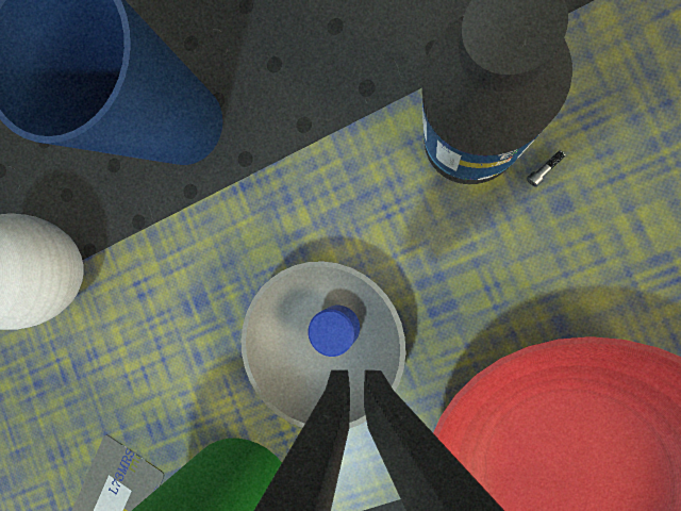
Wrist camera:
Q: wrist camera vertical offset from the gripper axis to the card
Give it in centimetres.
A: 11.5 down
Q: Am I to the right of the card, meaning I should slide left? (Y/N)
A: Y
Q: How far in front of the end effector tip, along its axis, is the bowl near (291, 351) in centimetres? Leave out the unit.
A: 9.8
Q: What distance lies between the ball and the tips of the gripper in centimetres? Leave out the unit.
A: 20.8
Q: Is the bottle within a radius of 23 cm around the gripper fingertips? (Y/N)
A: Y
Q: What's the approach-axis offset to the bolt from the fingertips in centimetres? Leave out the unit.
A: 6.9
